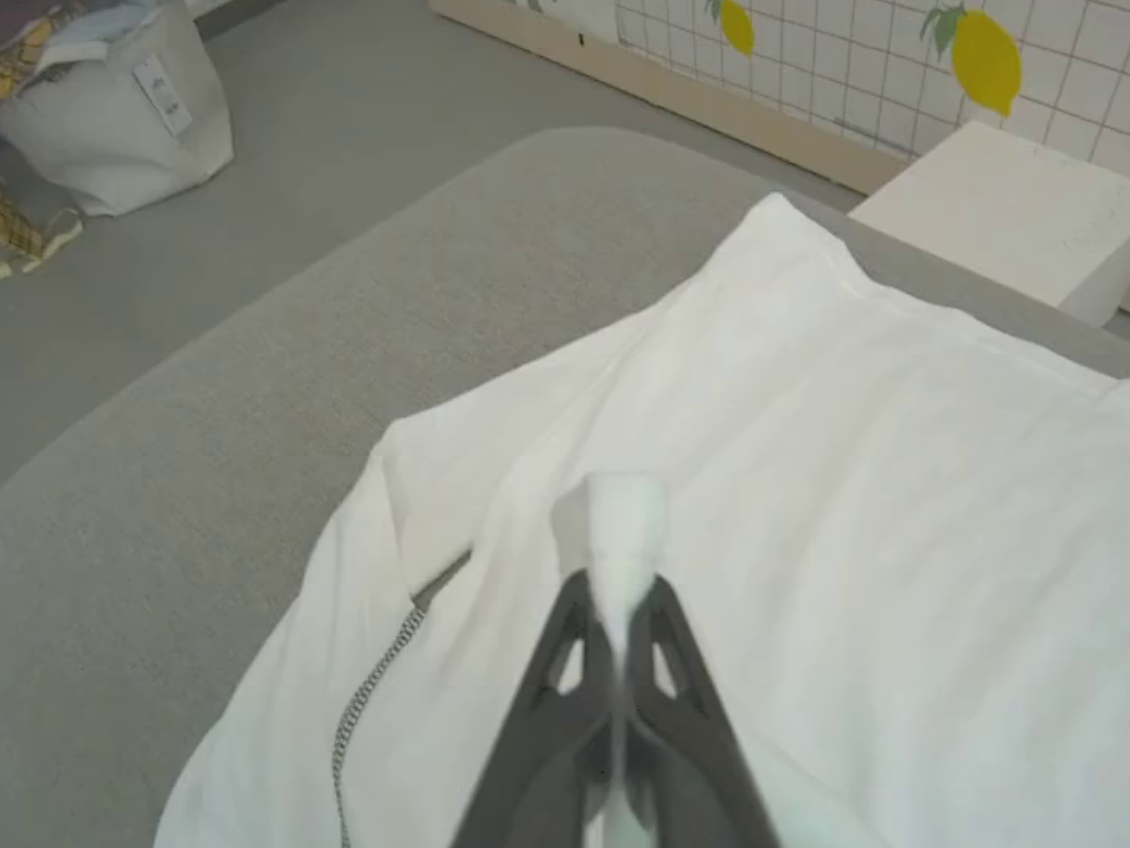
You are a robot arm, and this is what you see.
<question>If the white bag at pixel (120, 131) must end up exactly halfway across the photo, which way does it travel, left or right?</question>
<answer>Right.</answer>
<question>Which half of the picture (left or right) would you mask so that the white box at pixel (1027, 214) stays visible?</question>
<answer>Left.</answer>
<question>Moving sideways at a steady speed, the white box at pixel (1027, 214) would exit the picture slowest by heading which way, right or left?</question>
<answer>Left.</answer>
